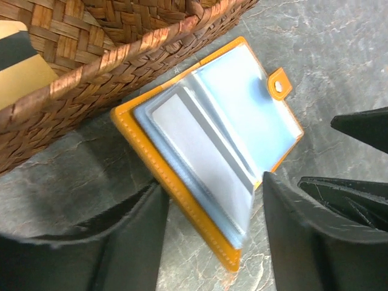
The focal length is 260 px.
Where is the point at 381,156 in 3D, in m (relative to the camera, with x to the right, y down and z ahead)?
(0.244, 0.014, 0.316)

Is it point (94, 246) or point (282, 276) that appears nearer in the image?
point (94, 246)

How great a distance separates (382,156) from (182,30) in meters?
0.337

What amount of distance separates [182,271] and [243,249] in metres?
0.051

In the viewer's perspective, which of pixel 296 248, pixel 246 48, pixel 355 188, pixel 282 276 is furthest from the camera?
pixel 246 48

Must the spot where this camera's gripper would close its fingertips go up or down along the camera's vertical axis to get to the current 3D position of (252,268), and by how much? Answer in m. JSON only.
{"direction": "down", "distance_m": 0.074}

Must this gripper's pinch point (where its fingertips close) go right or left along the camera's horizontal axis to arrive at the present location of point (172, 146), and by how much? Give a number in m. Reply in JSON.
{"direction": "left", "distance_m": 0.023}

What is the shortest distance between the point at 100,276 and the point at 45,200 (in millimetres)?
84

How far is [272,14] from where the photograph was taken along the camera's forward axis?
24.8 centimetres

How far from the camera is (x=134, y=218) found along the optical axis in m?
0.095

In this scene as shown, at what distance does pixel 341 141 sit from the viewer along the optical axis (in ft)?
0.908

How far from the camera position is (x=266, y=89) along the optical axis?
20.7 centimetres

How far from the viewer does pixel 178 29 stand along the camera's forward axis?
3.95 inches

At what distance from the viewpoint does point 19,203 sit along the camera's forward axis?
0.134 m

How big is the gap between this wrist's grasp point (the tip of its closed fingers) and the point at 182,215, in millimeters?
41

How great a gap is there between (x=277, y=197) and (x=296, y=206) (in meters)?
0.020

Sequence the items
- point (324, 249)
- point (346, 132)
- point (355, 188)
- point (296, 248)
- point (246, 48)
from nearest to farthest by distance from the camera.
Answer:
point (324, 249), point (296, 248), point (355, 188), point (246, 48), point (346, 132)

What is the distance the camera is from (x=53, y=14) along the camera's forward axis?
15.1 centimetres

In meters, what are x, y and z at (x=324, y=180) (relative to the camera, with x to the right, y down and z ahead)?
(0.100, 0.027, 0.193)

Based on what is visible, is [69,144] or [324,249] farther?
[69,144]

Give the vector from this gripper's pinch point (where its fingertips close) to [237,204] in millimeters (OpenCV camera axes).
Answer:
(12, 15, 0)

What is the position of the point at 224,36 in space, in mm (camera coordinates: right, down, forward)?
(26, -89, 213)

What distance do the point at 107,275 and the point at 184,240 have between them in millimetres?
101

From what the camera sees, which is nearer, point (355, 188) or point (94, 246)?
point (94, 246)

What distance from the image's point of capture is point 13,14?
0.468 feet

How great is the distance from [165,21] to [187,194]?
0.084 m

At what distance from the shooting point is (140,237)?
101mm
